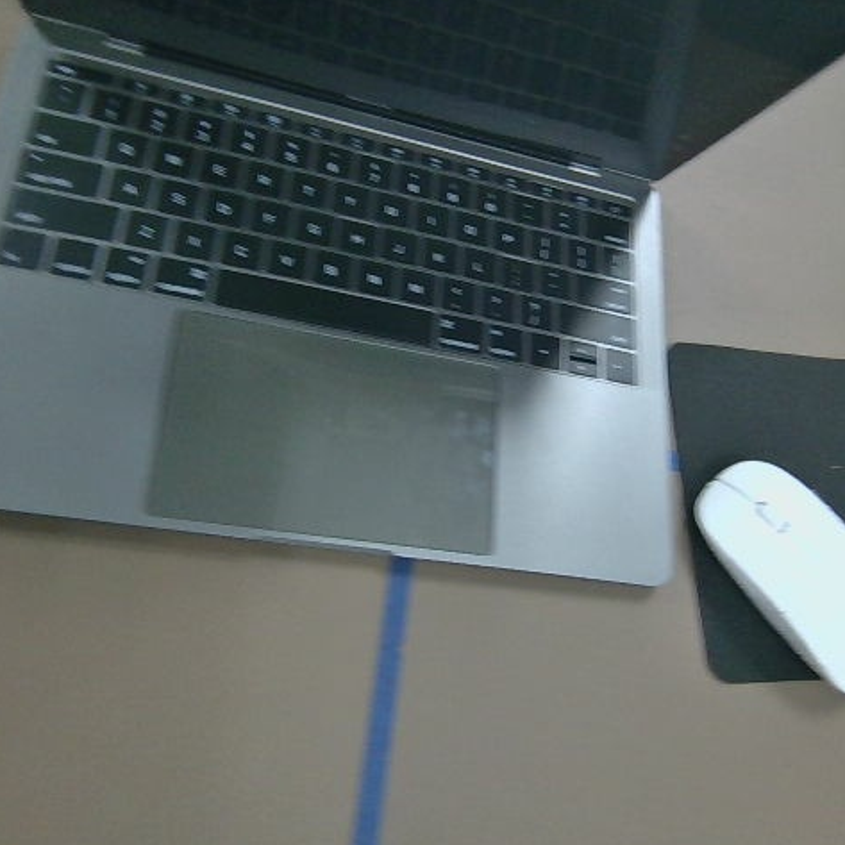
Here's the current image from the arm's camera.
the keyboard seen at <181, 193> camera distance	35.1 centimetres
